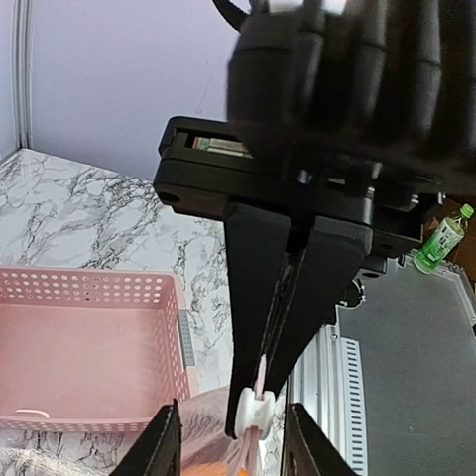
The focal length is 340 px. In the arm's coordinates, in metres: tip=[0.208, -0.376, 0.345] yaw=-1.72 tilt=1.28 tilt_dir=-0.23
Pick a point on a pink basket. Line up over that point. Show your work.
Pink basket: pixel (59, 349)
Where the gripper would land: (219, 433)
Error right in the image ≈ -0.161 m
Error up in the image ≈ 0.172 m
Image right, in the arm's axes = (cos(yaw), sin(yaw)) = (cos(-1.72), sin(-1.72)) = (-0.149, -0.989)
Image up, in the arm's axes = (-sin(yaw), cos(yaw)) = (0.989, -0.149)
Move = error right × image right + error up × image up = -0.161 × (-0.149, -0.989) + 0.172 × (0.989, -0.149) = (0.194, 0.134) m
New position = tip + move = (0.208, -0.376) + (0.194, 0.134) = (0.402, -0.242) m
Distance to move = √(0.194² + 0.134²) = 0.236 m
Already lined up (within 0.02 m)? 0.236 ≥ 0.02, so no
